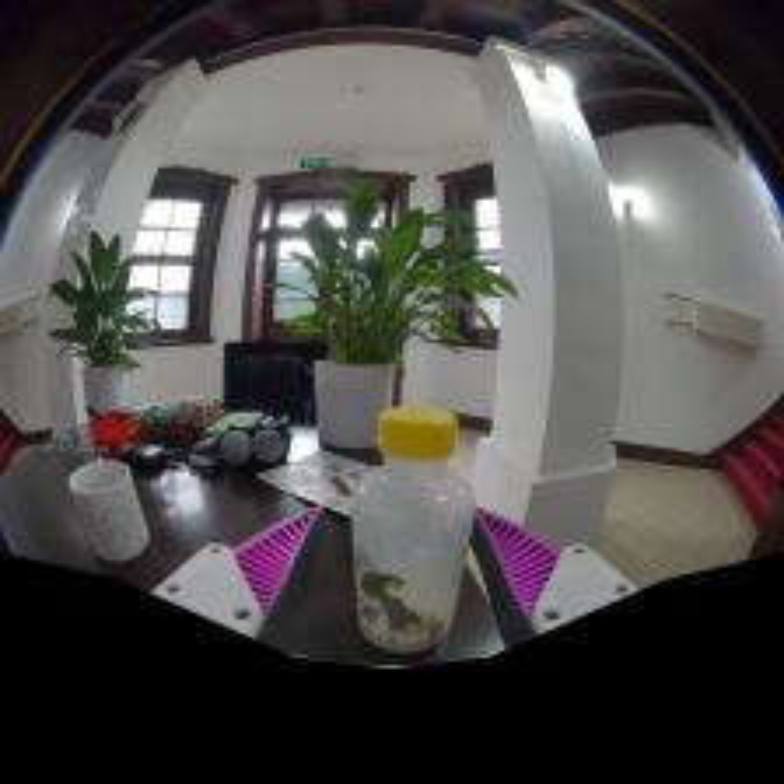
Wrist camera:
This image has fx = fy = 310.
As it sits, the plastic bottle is 16.9 centimeters tall.
